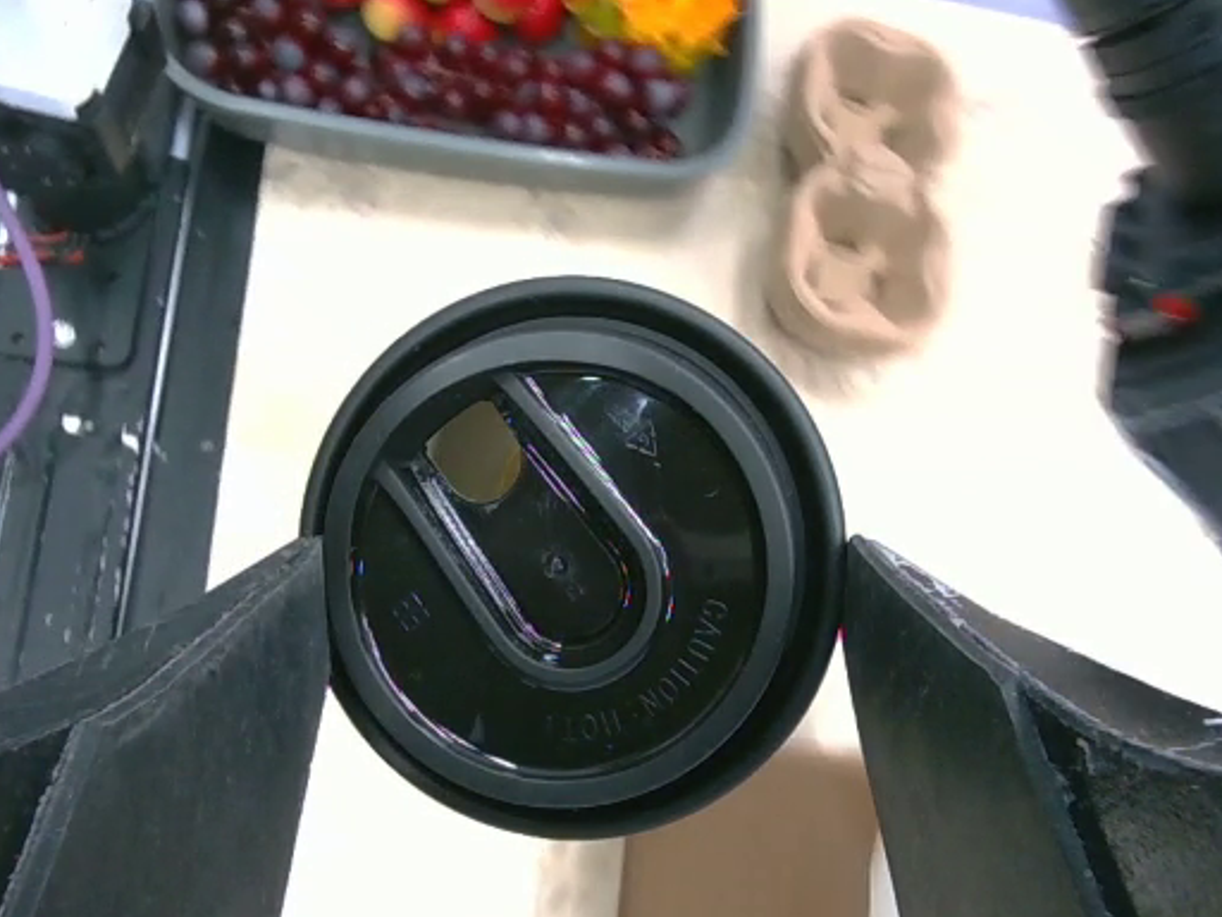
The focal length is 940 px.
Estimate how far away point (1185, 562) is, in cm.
63.3
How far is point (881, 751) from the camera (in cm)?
10.5
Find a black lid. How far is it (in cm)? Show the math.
Position in the image: (583, 634)
Endpoints: (529, 283), (629, 833)
Apparent size = √((629 − 529)² + (833 − 283)²) = 559 px
True size ≈ 8.3 cm
Distance = focal length × true size ÷ apparent size = 940 × 8.3 ÷ 559 = 14.0 cm
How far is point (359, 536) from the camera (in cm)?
14.0
